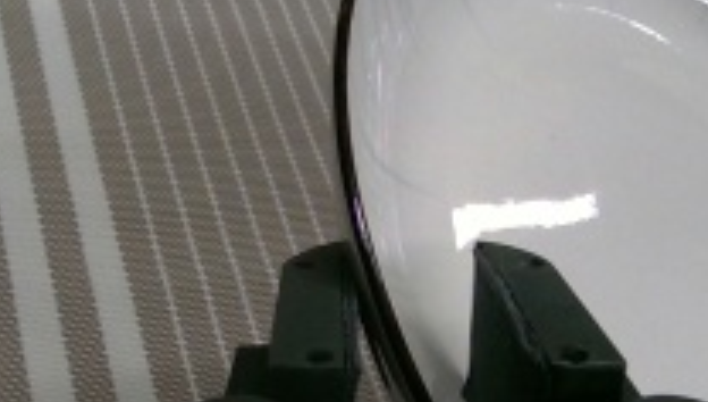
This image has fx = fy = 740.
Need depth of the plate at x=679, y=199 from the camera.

0.169 m

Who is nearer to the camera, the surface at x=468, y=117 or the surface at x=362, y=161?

the surface at x=362, y=161

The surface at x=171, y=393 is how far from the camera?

0.217 m

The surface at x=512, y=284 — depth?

0.091 m

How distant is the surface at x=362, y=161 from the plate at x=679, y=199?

0.083 m

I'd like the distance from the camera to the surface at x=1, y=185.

0.231 m

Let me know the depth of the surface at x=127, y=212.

0.246 m

